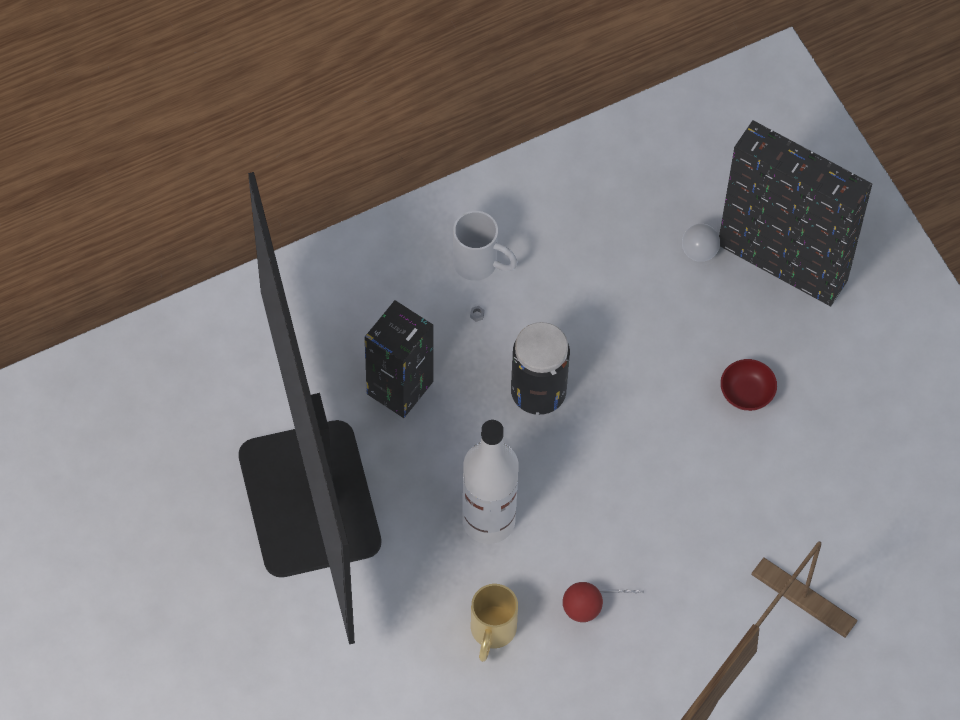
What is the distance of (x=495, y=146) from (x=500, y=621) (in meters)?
1.277

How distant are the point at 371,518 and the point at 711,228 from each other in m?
0.673

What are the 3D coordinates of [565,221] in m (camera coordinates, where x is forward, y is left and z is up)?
(4.690, -0.128, 0.207)

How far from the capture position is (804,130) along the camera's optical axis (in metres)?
4.766

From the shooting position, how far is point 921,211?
539.4 centimetres

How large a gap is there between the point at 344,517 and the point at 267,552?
0.121 m

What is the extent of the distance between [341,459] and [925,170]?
1.426 meters

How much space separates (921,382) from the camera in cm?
457.8

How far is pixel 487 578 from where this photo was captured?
443.1 cm

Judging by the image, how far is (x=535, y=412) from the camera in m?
4.534

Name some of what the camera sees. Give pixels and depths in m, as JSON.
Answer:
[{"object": "jar", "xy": [540, 368], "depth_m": 4.414}, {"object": "monitor", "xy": [301, 465], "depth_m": 4.495}]

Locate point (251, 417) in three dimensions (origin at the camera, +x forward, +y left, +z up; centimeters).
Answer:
(453.8, 33.1, -8.3)

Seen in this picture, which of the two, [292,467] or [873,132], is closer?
[292,467]

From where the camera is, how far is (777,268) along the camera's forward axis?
4629 millimetres

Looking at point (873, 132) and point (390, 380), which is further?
point (873, 132)

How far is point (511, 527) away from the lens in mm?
4446

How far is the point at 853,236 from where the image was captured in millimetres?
4481
